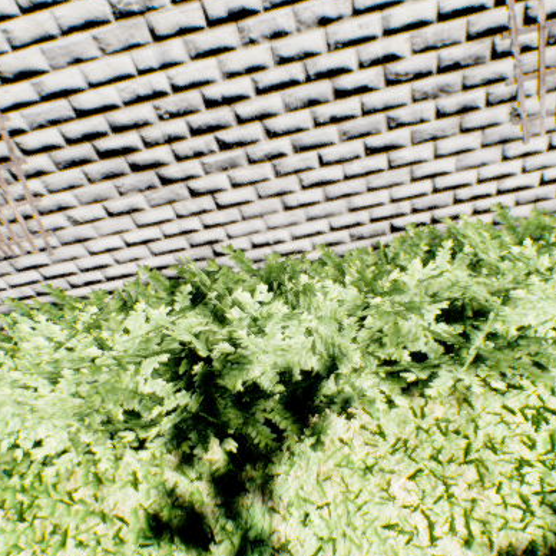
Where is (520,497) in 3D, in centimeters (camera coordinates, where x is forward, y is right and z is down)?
(261, 141, 128)

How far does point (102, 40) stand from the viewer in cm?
215

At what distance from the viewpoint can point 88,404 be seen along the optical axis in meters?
2.64

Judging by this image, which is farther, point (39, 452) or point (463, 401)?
point (463, 401)

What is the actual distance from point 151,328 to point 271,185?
112cm

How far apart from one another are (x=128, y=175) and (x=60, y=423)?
156 centimetres

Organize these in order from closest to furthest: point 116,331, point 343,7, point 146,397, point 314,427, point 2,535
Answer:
1. point 343,7
2. point 146,397
3. point 314,427
4. point 116,331
5. point 2,535

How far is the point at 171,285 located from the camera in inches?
120

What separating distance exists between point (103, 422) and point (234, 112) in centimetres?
199

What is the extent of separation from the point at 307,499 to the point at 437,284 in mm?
1506

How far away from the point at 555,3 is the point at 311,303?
5.84ft

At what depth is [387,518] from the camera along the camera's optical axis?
8.76ft

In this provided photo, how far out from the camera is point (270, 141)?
8.32 ft

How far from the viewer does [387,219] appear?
2949 mm

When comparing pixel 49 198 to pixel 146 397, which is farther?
pixel 49 198

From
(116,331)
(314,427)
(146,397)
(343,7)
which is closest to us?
(343,7)

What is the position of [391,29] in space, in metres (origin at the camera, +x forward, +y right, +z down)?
(2.23, 0.52, -1.14)

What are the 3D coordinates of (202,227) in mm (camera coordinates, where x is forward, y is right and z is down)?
(2870, -469, -309)

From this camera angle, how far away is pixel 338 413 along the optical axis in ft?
8.59

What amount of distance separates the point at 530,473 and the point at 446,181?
1.81 meters

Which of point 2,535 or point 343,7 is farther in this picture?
point 2,535

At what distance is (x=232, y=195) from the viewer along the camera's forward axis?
8.99ft

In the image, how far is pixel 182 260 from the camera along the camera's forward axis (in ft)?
9.26
